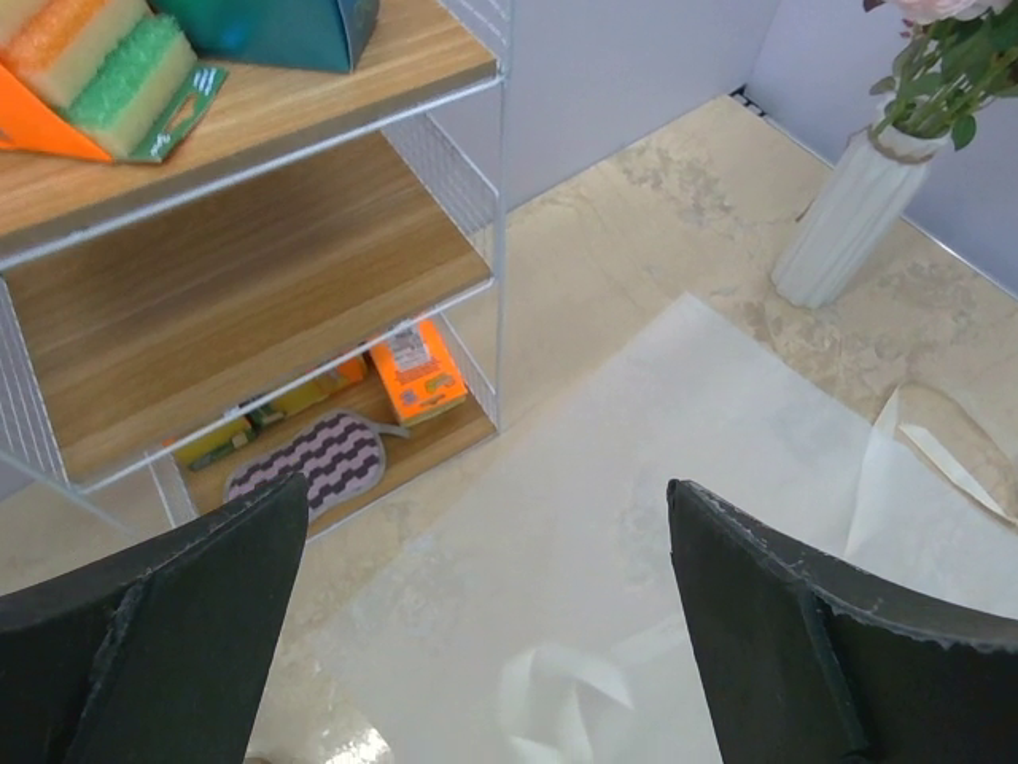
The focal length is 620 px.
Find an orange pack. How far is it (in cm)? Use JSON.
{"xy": [415, 365], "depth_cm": 62.0}
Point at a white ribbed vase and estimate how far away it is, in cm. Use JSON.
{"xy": [875, 182], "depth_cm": 59.5}
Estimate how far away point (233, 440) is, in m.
0.605
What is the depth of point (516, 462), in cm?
64.0
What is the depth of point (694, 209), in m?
0.823
